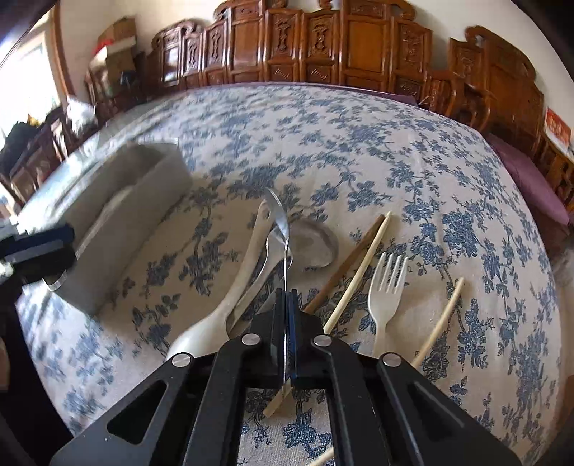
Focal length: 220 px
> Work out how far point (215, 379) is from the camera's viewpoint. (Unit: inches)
approximately 2.3 in
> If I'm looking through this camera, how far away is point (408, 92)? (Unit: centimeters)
approximately 80.9 cm
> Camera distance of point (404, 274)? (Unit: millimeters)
approximately 154 mm
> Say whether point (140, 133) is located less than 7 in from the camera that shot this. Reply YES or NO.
NO
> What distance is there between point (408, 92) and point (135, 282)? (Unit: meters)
approximately 1.288 m
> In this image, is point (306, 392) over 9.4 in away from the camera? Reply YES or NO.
NO
